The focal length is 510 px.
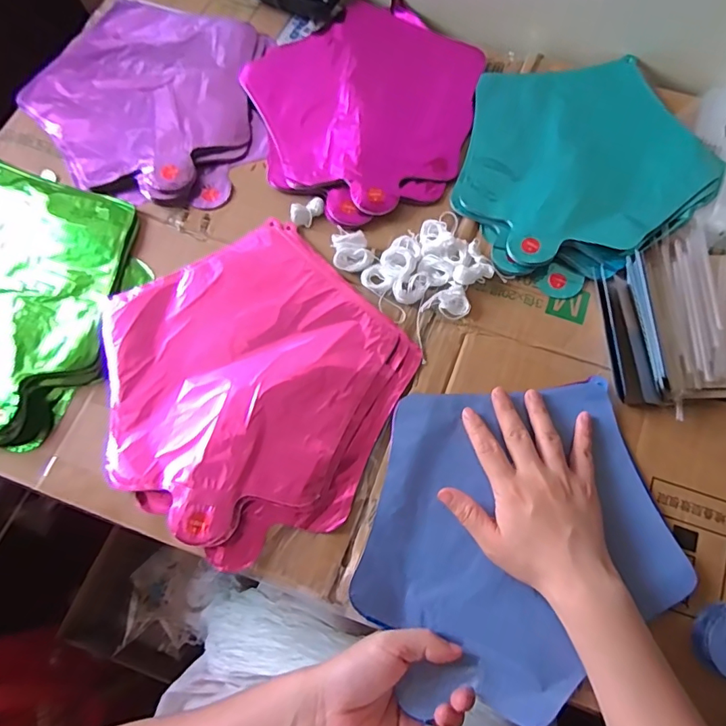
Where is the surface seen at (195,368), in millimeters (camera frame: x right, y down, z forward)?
(-135, 5, 431)

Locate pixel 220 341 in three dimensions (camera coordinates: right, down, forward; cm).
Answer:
(-11.6, -1.7, 43.6)

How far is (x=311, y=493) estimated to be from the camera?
15.19 inches

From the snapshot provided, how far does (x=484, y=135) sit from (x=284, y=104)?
8.05 inches

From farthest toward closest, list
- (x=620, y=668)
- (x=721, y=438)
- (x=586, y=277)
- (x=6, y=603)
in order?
1. (x=6, y=603)
2. (x=586, y=277)
3. (x=721, y=438)
4. (x=620, y=668)

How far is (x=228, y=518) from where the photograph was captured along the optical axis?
0.380m

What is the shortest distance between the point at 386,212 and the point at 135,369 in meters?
0.255

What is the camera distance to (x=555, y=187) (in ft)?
1.503

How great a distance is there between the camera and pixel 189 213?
0.504m

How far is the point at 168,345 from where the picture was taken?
0.445 m

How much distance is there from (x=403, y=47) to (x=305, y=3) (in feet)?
0.406

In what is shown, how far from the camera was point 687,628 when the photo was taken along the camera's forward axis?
13.10 inches

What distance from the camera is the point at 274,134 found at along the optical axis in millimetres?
525

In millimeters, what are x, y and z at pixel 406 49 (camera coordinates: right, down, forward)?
(49, -334, 555)

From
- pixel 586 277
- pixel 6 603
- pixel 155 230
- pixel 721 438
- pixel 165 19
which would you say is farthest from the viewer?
pixel 6 603

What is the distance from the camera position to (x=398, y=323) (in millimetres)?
435

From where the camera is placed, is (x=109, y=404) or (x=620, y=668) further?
(x=109, y=404)

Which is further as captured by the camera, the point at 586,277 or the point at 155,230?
the point at 155,230

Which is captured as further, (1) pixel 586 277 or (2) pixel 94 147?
(2) pixel 94 147

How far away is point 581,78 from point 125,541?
0.918 m

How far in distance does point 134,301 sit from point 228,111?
0.733ft

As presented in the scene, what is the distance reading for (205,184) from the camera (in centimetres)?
51.3

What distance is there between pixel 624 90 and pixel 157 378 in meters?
0.532
